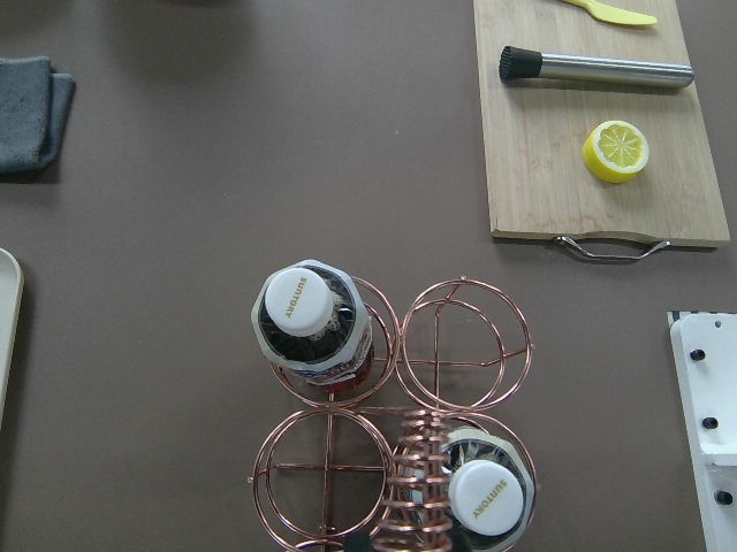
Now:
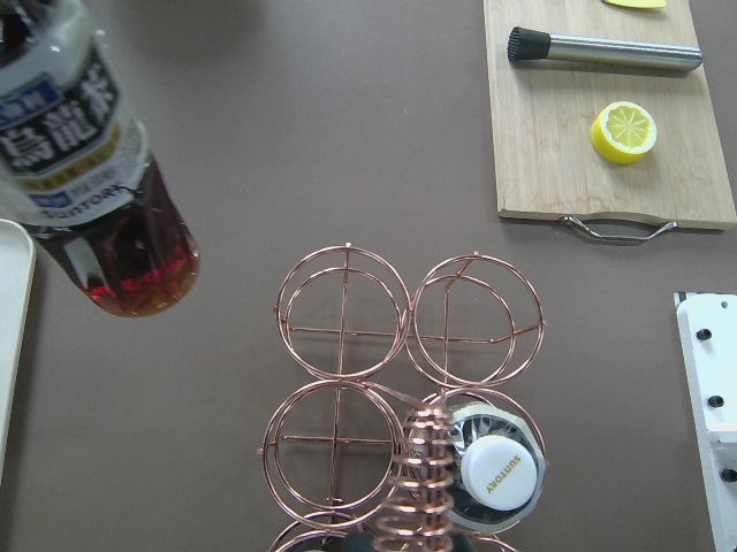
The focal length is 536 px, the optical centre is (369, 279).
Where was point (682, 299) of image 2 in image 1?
[675, 319]
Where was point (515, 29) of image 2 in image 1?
[506, 48]
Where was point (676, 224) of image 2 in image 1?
[669, 243]
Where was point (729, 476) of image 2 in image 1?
[724, 499]
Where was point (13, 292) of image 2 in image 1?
[0, 319]
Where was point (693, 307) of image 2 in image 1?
[687, 327]
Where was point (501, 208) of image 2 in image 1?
[494, 229]
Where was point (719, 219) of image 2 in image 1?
[712, 237]
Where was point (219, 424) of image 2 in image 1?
[209, 452]
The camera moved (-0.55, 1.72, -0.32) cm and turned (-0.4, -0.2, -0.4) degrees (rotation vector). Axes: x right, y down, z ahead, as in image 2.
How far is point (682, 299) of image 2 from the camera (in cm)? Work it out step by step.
Match in image 1: (675, 319)
Lens distortion: small
With the camera's turn undone = (675, 319) rotated by (0.4, 0.2, 0.4) degrees = (677, 317)
Parallax in y = 317 - 299 = 18 px
Pixels from centre = 317 - 279 = 38 px
Depth = (focal length · move down - pixels from centre · move ahead) / parallax = (536 · 1.72 - 38 · (-0.32)) / 18 = (921.92 - (-12.16)) / 18 = 934.08 / 18 = 51.9 cm
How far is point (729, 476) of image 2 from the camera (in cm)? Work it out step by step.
Match in image 1: (724, 499)
Lens distortion: small
With the camera's turn undone = (724, 499) rotated by (0.4, 0.2, 0.4) degrees = (724, 498)
Parallax in y = 498 - 476 = 22 px
Pixels from centre = 498 - 279 = 219 px
Depth = (focal length · move down - pixels from centre · move ahead) / parallax = (536 · 1.72 - 219 · (-0.32)) / 22 = (921.92 - (-70.08)) / 22 = 992 / 22 = 45.1 cm
